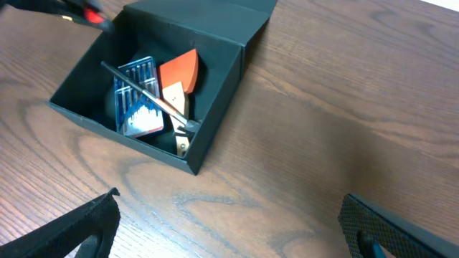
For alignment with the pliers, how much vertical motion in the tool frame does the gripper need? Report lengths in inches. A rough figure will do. up: 3 inches
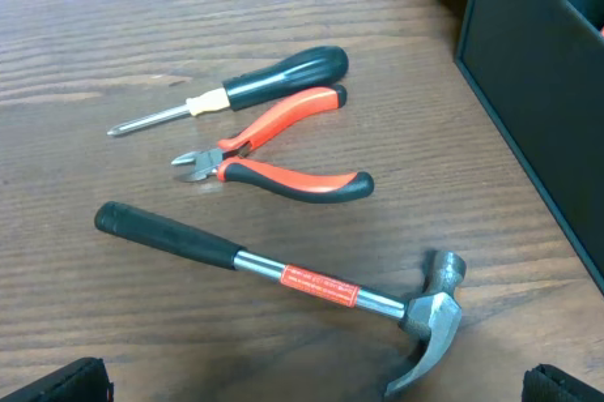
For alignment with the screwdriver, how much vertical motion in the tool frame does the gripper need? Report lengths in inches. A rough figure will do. up: 2 inches
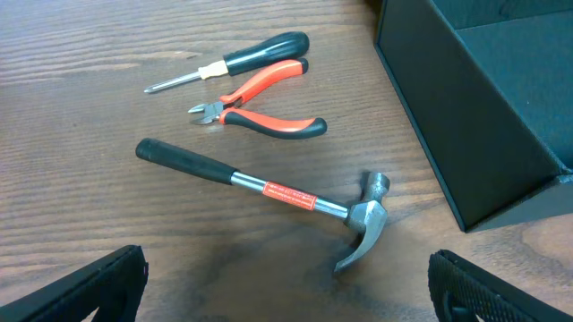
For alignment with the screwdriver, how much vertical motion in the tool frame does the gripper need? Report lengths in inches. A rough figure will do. up: 2 inches
